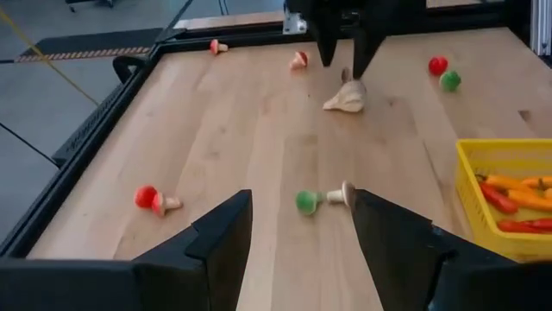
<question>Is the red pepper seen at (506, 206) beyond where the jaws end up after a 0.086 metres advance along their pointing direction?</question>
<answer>Yes.</answer>
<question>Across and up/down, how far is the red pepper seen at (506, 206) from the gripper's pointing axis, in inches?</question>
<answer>Move 8.9 inches to the right and 3.5 inches down.</answer>
